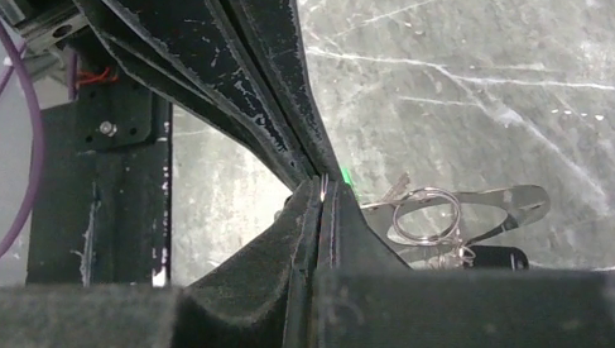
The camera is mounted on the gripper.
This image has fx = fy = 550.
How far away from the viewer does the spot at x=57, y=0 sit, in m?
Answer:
0.156 metres
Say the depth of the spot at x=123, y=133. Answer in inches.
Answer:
18.0 inches
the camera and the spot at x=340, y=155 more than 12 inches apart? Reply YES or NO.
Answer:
YES
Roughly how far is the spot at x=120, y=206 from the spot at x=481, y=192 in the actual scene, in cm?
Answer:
27.7 centimetres
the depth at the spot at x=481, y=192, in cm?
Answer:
37.3 centimetres
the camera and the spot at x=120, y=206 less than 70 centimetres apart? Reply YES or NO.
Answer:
YES
